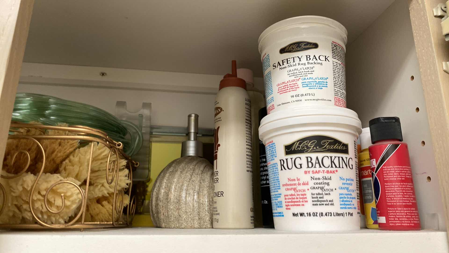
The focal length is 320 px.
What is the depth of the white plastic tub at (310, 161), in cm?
37.7
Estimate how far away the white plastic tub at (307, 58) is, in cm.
41.6
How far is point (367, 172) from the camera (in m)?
0.416
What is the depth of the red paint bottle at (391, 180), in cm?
38.1
